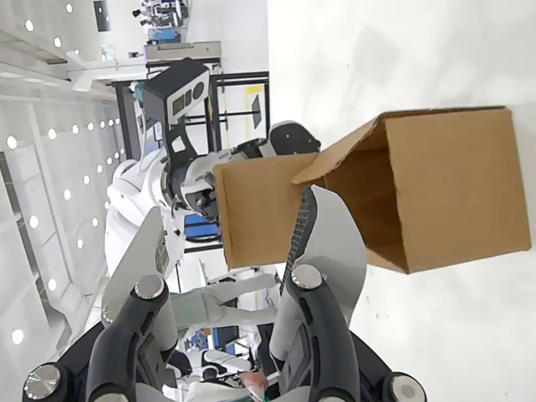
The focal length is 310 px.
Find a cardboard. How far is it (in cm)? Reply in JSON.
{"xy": [430, 187], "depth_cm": 15.4}
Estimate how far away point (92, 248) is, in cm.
643.4
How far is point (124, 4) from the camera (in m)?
4.995
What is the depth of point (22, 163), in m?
5.079
